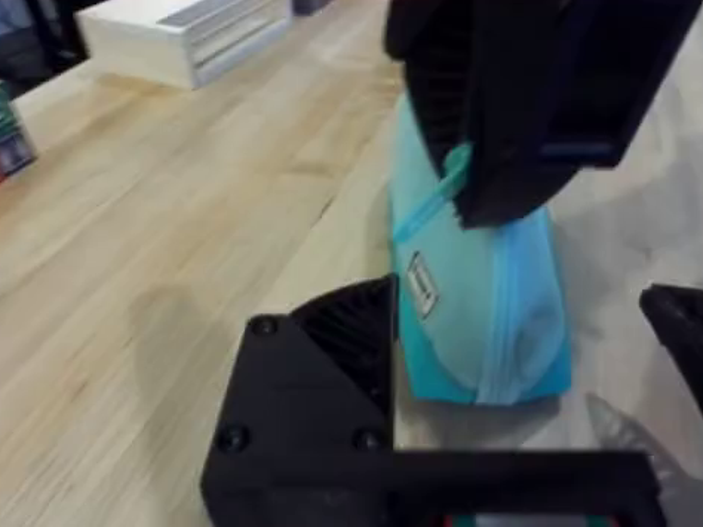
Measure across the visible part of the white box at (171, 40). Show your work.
Physical size ~ 19.3 cm
Opposite edges: (86, 40), (269, 40)
Size in the image = 269 - 86 = 183 px
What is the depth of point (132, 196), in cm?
39.1
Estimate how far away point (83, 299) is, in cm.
30.7
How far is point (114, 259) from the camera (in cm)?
33.5
